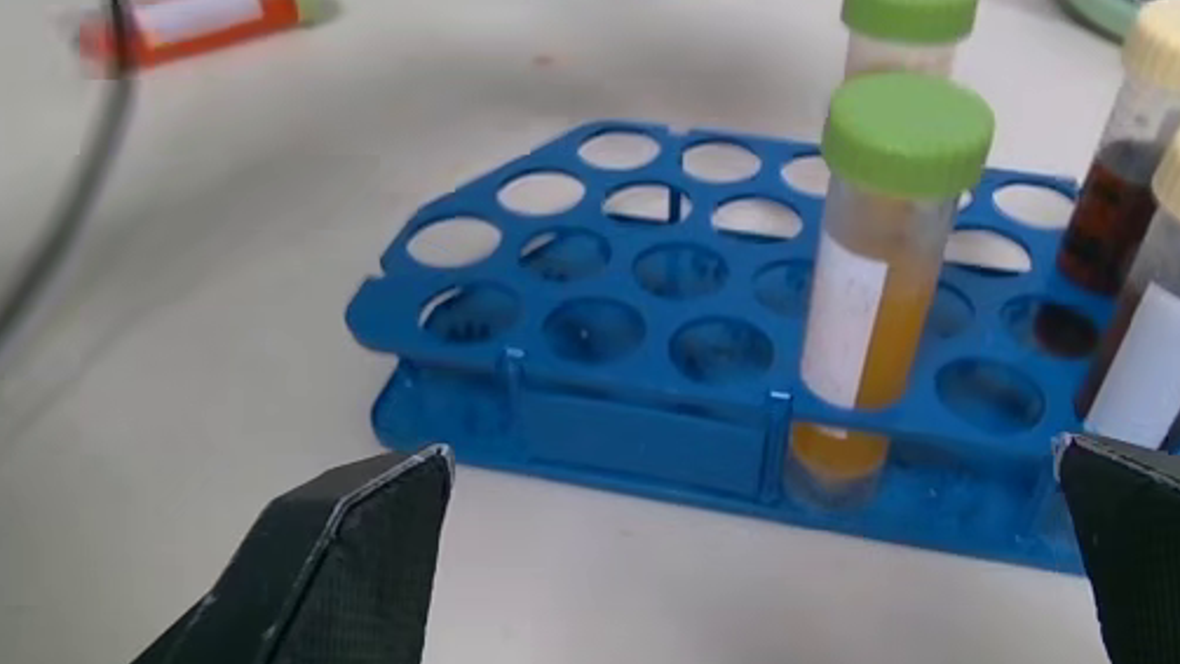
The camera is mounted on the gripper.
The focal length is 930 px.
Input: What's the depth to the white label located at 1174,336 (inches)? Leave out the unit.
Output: 7.7
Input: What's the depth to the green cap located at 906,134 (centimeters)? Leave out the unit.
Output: 18.0
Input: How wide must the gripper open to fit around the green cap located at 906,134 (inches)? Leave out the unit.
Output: 1.3
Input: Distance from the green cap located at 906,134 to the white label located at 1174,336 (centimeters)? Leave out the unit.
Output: 7.3
